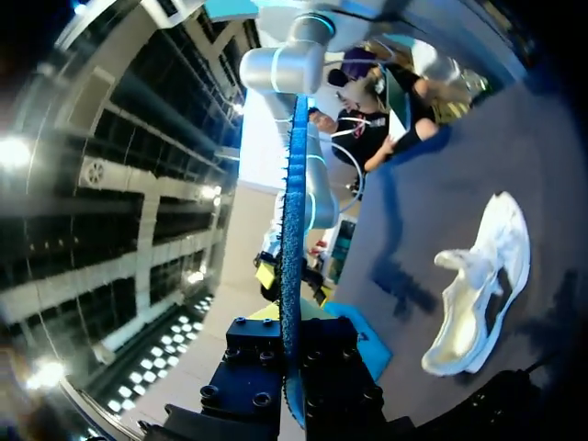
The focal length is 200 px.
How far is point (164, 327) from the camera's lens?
4.192m

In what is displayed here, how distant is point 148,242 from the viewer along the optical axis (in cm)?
373.0

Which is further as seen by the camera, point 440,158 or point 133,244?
point 133,244

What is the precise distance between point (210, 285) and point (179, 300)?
52.36 inches

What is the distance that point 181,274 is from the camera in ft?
16.782

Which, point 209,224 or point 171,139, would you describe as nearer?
point 171,139

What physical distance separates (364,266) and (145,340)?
19.148ft

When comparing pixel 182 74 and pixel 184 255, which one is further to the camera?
pixel 184 255

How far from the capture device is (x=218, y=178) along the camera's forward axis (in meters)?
5.749

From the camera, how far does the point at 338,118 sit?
4.554 feet

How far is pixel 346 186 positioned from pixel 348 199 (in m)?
0.189

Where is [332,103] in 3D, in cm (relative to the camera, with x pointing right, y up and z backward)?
(48.8, 148.8, -200.6)

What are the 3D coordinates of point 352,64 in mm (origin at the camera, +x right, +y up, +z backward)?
(744, 1985, -1708)

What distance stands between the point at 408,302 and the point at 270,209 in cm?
210.3

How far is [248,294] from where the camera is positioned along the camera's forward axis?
266.0 cm

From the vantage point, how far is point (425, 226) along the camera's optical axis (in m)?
0.436

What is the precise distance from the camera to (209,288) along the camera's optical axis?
6.141 metres
